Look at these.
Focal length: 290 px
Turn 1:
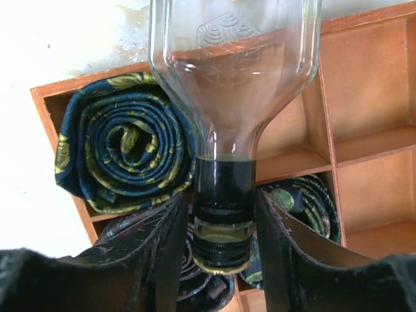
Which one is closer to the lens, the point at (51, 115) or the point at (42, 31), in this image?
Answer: The point at (51, 115).
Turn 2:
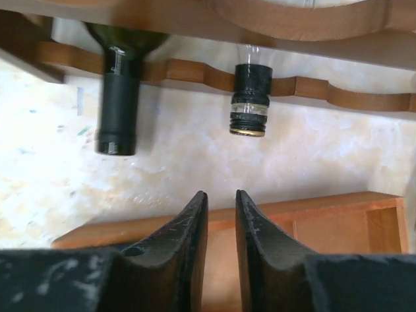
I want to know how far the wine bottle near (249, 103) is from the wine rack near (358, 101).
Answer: 4.0 inches.
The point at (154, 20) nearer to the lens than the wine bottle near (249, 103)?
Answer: Yes.
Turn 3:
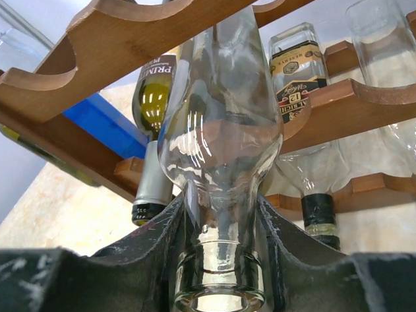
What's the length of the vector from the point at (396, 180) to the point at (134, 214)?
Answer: 8.7 inches.
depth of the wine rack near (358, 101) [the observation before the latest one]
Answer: 9.2 inches.
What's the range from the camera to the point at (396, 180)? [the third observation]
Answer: 9.2 inches.
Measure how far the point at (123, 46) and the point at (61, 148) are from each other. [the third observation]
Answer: 4.7 inches.
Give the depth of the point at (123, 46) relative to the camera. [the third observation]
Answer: 6.2 inches.
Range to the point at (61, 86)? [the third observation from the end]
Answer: 6.8 inches.
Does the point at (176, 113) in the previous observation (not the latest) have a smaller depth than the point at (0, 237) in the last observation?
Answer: Yes.
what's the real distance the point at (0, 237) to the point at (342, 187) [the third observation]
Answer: 33.0 inches.
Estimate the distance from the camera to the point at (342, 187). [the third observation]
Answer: 10.0 inches.
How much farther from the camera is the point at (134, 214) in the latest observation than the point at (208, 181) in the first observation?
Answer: 3.6 inches.
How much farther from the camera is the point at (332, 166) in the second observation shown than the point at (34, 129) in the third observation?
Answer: 1.3 inches.
